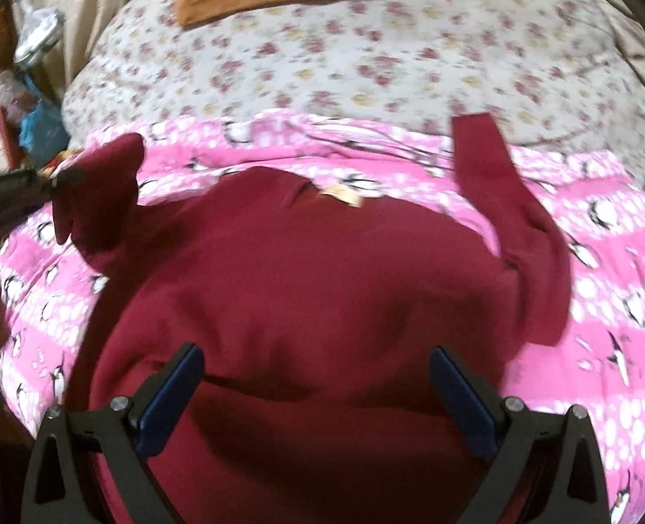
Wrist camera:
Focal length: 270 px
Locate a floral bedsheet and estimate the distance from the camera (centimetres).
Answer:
(371, 62), 33 centimeters
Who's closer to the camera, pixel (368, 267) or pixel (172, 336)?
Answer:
Pixel (172, 336).
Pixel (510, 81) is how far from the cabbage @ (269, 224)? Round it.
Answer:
I can't see the cabbage here.
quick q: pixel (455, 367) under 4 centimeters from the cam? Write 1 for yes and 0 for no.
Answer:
0
